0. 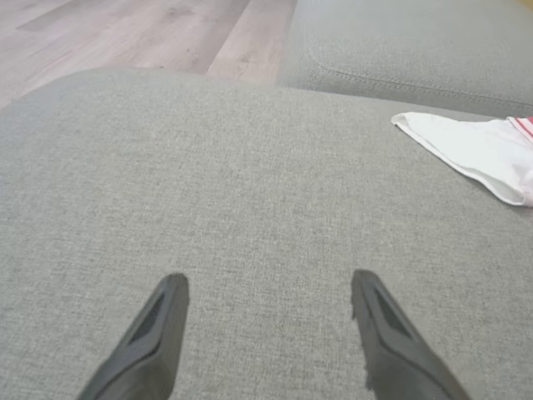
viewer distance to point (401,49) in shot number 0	58.5 centimetres.
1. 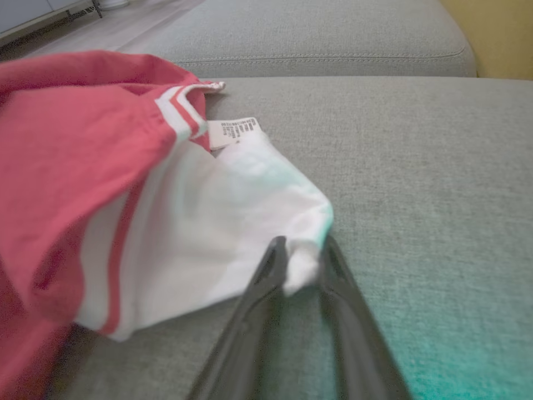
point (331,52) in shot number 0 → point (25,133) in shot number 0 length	42.5 centimetres.
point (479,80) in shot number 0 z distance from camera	55.8 centimetres.
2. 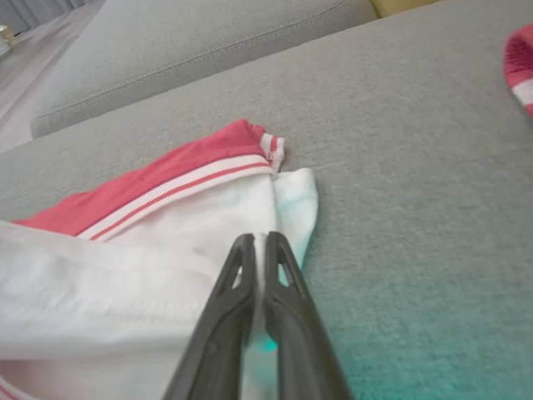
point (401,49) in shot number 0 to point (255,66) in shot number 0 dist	95.7 centimetres.
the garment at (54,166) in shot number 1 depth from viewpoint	8.6 centimetres.
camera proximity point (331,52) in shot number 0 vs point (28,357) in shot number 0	Point (28,357) in shot number 0.
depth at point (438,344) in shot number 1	7.3 centimetres.
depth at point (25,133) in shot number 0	29.1 centimetres.
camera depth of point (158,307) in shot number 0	8.9 centimetres.
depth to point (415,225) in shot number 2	13.1 centimetres.
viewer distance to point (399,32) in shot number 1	38.0 centimetres.
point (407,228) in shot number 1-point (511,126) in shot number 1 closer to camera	Point (407,228) in shot number 1.
